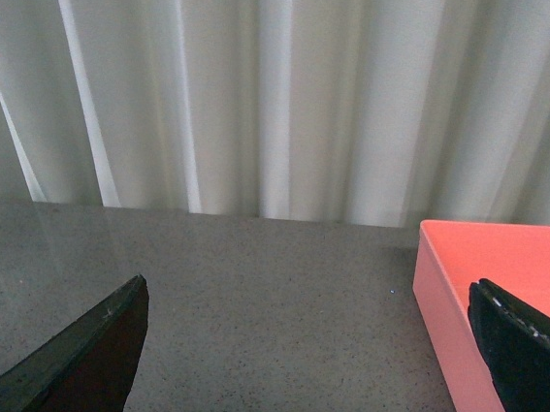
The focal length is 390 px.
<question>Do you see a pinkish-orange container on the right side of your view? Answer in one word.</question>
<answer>Yes</answer>
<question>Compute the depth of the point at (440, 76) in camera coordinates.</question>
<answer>Looks like 55.9cm.</answer>
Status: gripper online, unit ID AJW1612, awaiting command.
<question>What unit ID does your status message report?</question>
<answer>The unit ID is AJW1612.</answer>
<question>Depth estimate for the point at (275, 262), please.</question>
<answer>That's 58.1cm.</answer>
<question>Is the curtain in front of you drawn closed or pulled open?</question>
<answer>Drawn closed</answer>
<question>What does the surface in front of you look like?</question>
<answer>It is a flat, dark grey, speckled surface.</answer>
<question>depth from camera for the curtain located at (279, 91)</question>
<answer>About 57.1cm.</answer>
